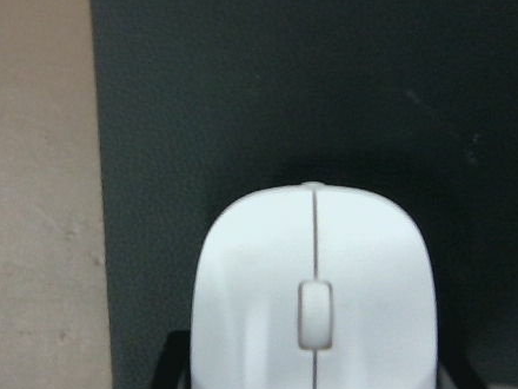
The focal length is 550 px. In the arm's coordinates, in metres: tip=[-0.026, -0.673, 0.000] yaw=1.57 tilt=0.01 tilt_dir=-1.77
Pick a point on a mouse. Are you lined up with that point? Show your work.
Mouse: pixel (314, 311)
Spot straight below the gripper: (304, 355)
Error right in the picture ≈ 0.001 m
Error up in the picture ≈ 0.024 m
Picture right, in the arm's axes = (cos(yaw), sin(yaw)) = (cos(1.57), sin(1.57)) = (0.001, 1.000)
Picture up, in the arm's axes = (-sin(yaw), cos(yaw)) = (-1.000, 0.001)
Move = error right * picture right + error up * picture up = 0.001 * (0.001, 1.000) + 0.024 * (-1.000, 0.001) = (-0.024, 0.001) m
New position = tip + move = (-0.026, -0.673) + (-0.024, 0.001) = (-0.050, -0.672) m
Length of the move = sqrt((-0.024)^2 + 0.001^2) = 0.024 m
Lined up (within 0.02 m)? 0.024 >= 0.02, so no
